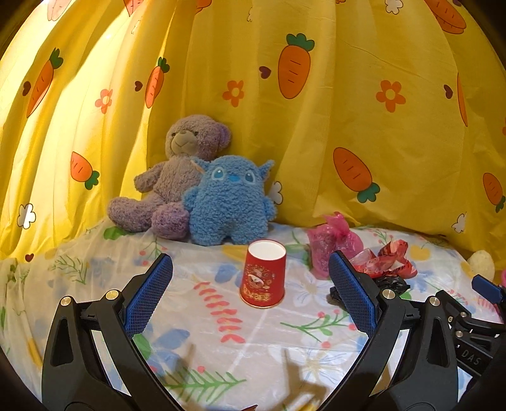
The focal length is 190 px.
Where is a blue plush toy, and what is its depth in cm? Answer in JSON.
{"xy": [229, 202], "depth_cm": 37.8}
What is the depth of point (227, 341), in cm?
18.9
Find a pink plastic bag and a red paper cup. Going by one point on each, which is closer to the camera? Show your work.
Pink plastic bag: pixel (332, 243), depth ≈ 30.0 cm
Red paper cup: pixel (263, 274), depth ≈ 23.4 cm
Depths: 23.4 < 30.0
Closer: red paper cup
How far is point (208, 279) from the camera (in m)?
0.297
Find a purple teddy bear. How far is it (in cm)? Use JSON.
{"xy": [177, 170], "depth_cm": 48.6}
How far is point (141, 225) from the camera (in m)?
0.399
